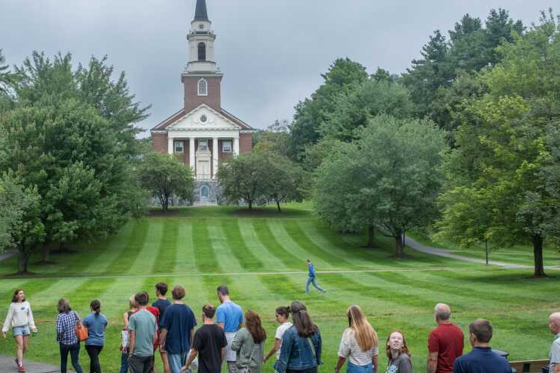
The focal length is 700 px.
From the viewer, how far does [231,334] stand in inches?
468

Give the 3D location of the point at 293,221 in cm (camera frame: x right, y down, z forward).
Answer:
(137, 356, 7172)

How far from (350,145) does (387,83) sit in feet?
52.6

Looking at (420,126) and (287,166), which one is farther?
(287,166)

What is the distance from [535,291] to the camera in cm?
2899

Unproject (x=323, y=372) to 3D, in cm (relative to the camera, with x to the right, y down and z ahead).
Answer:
(90, 383, 1432)

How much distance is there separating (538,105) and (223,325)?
26129mm

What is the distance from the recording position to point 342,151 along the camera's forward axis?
60562 mm

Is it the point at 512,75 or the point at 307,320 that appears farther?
the point at 512,75

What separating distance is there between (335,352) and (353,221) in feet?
128

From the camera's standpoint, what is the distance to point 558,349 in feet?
29.3

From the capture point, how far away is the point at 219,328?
35.1ft

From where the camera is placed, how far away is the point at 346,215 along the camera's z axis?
5722 centimetres

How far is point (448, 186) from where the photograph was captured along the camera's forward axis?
43.3 metres

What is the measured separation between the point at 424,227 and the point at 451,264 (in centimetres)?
660

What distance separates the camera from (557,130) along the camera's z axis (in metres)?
28.4

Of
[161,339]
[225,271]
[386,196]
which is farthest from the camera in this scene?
[386,196]

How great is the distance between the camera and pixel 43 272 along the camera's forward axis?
1788 inches

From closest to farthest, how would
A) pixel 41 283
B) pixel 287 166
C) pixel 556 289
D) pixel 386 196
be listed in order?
pixel 556 289, pixel 41 283, pixel 386 196, pixel 287 166

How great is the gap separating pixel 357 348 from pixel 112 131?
47.3 meters

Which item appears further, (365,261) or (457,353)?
(365,261)

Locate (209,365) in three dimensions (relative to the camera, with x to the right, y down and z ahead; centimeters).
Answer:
(-106, 272, 1046)

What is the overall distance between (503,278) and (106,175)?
28358 mm
